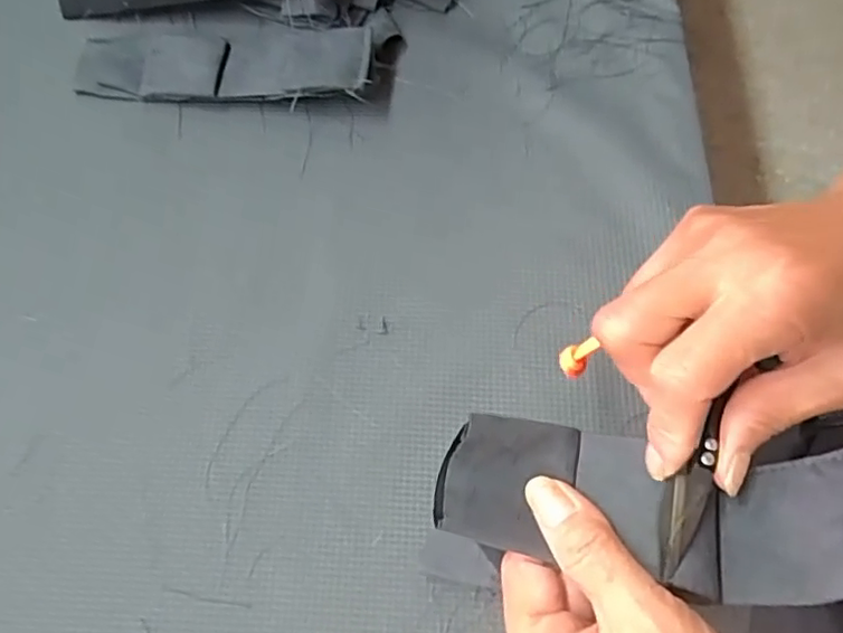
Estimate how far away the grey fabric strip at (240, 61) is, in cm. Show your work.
Edge pixels: (76, 68), (371, 63)
Real span ≈ 19.0 cm
Apparent span = √((371 - 76)² + (68 - 63)²) = 295 px
Focal length ≈ 660 px
Depth = focal length × real span / apparent span = 660 × 19.0 / 295 = 42.5 cm
